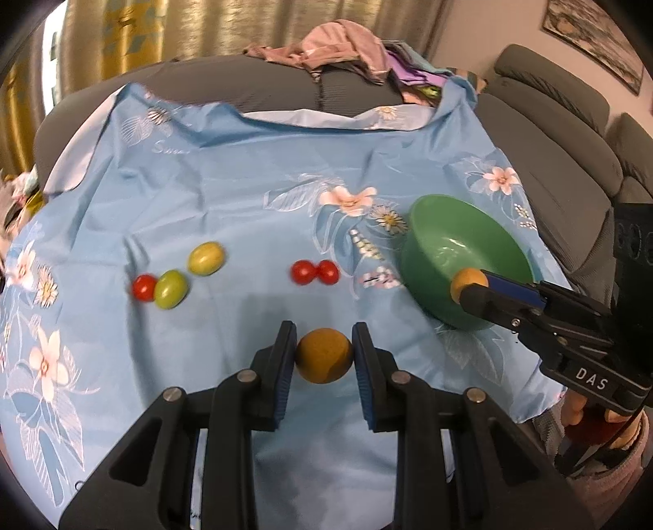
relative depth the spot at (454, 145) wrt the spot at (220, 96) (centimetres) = 22.6
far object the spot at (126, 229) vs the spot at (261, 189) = spot at (261, 189)
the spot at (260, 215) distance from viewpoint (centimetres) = 32.4
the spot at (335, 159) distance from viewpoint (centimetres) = 48.5
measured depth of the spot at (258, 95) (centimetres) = 46.3
